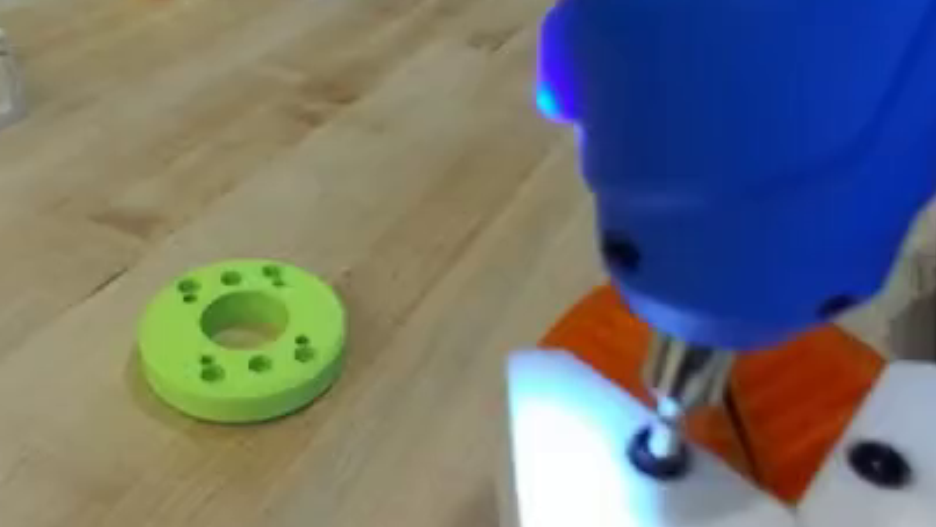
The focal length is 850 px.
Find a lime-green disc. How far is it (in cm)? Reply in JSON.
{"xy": [245, 321], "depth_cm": 39.0}
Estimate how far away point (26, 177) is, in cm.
46.7
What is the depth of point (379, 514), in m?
0.32
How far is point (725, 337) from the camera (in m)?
0.12
